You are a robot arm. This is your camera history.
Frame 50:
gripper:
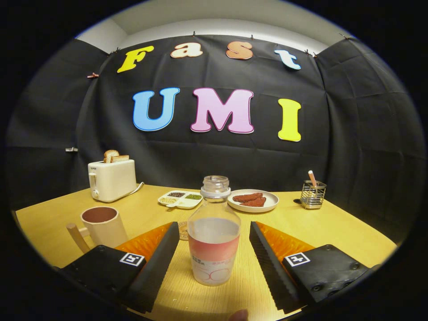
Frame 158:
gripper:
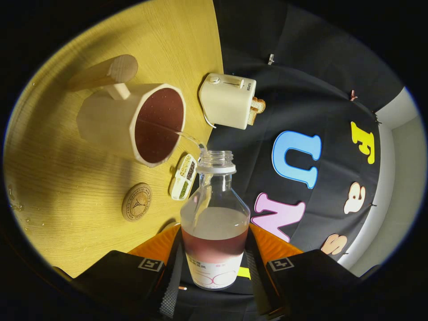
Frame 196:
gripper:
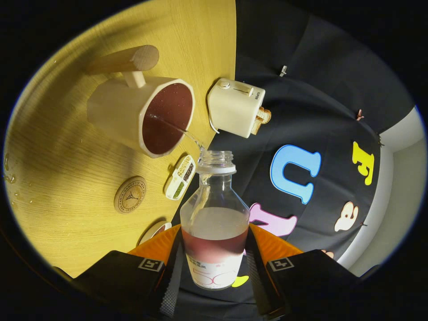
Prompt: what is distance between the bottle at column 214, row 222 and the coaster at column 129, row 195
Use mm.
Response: Around 207 mm, point to point.

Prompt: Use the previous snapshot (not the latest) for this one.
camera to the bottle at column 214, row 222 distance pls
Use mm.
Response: It's about 98 mm away.

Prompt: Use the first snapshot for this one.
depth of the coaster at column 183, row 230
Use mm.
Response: About 291 mm.

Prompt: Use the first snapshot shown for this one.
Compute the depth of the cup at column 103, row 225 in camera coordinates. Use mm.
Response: It's roughly 149 mm from the lens.

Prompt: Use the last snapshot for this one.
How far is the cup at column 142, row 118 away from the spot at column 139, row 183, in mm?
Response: Approximately 220 mm.

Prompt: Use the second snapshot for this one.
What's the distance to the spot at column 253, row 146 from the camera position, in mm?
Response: Depth: 749 mm.

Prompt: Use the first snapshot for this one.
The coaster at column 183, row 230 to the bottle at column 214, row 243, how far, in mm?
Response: That's roughly 201 mm.

